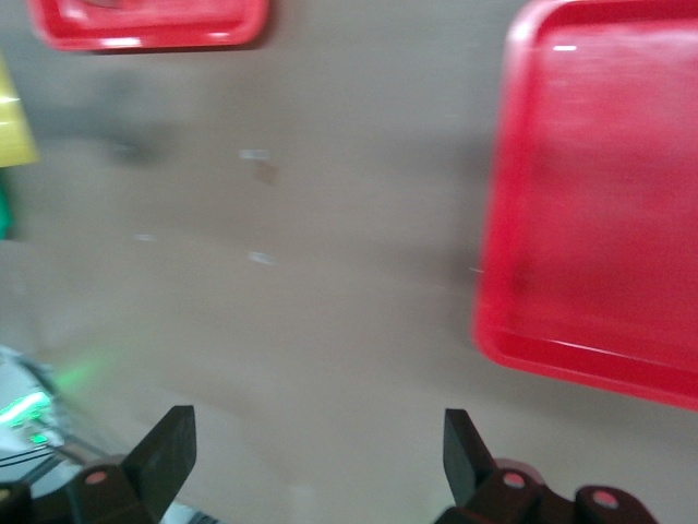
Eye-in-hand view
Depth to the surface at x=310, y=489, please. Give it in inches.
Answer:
About 26.5 inches.
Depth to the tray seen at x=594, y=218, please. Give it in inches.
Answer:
About 14.6 inches.
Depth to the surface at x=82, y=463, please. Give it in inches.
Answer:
About 37.0 inches.
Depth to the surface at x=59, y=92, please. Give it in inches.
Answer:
About 23.0 inches.
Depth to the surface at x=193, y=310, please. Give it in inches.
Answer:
About 25.0 inches.
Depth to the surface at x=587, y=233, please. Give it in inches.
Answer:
About 14.9 inches.
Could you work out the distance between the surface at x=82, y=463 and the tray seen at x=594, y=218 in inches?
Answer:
Best guess: 43.8 inches.
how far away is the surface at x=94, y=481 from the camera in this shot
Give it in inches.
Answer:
Roughly 4.0 inches from the viewpoint.
